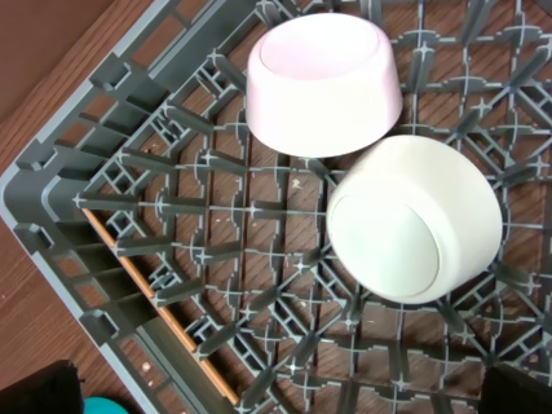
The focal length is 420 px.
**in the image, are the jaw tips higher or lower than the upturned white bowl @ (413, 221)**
The jaw tips are lower in the image.

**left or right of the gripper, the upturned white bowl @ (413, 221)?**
The upturned white bowl @ (413, 221) lies to the gripper's right.

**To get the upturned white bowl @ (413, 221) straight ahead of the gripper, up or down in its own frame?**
In the gripper's frame, pointing straight at the upturned white bowl @ (413, 221) requires the gripper to move down.

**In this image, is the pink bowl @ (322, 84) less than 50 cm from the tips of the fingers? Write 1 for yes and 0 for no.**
1

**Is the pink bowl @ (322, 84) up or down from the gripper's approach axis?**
In the end effector's frame, pointing straight at the pink bowl @ (322, 84) requires the gripper to move up.

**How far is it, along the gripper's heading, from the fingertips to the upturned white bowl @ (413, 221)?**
The gripper's remaining advance to be level with the upturned white bowl @ (413, 221) is 15.9 cm.

